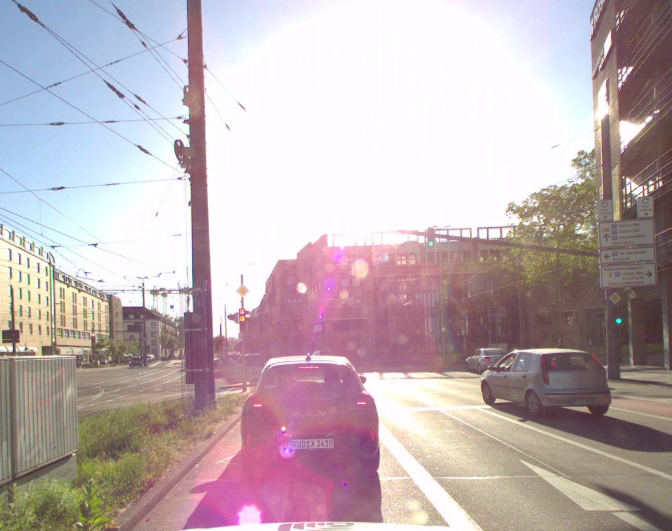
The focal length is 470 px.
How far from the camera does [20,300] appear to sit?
7257 cm

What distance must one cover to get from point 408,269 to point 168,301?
147 ft

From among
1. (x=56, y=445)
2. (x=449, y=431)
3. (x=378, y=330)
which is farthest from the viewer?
(x=378, y=330)

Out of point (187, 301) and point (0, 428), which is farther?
point (187, 301)

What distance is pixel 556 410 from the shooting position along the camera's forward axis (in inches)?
371

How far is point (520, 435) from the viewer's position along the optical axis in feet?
25.6

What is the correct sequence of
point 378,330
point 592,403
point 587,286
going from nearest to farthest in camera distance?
point 592,403
point 587,286
point 378,330

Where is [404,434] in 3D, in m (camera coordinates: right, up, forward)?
(1.18, -2.92, 7.85)

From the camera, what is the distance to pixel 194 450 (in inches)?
245

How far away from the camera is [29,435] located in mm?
4019

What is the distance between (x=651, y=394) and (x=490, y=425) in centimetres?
813

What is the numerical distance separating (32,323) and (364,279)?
5675 centimetres

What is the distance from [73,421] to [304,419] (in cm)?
256

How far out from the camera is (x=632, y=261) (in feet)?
69.4

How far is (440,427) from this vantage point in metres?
8.61

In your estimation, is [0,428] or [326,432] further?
[326,432]

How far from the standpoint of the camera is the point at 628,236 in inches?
840

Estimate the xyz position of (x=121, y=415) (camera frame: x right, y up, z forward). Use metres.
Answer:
(-5.51, -3.76, 11.15)

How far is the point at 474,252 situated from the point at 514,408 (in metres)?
69.1

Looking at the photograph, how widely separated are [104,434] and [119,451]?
1.34 metres

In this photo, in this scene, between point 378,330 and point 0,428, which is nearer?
point 0,428

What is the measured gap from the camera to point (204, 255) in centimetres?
1108

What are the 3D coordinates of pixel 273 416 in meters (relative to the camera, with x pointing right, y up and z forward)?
(-0.74, -1.72, 5.16)
